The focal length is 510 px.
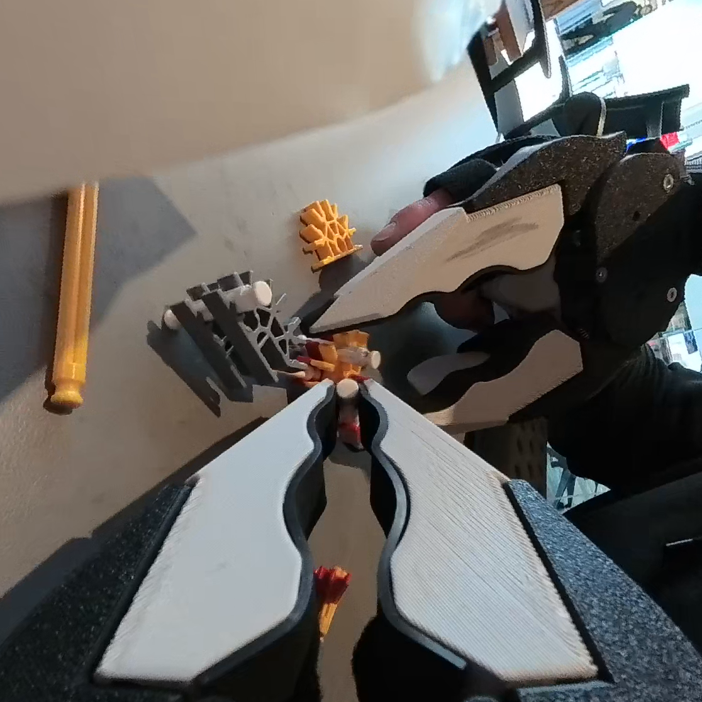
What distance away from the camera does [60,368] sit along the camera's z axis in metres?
0.109

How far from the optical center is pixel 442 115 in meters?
0.433

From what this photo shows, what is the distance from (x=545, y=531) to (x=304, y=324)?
0.359 ft

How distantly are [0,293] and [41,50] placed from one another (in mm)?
82

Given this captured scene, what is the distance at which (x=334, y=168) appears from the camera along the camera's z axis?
0.831 feet

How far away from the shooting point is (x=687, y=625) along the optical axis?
26.6 cm

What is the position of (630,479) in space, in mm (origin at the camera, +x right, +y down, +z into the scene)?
(246, 116, 429)

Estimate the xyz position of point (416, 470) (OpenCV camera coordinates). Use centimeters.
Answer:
(1.3, 2.4, 9.5)

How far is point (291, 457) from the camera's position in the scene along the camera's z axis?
9.9cm

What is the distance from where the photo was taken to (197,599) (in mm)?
68

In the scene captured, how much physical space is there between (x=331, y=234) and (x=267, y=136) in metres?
0.146

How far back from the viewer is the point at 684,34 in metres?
5.284

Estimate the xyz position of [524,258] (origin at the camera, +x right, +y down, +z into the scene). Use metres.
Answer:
(0.062, -0.030, 0.188)

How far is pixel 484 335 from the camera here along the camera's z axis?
0.748ft

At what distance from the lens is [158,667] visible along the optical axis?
0.058m
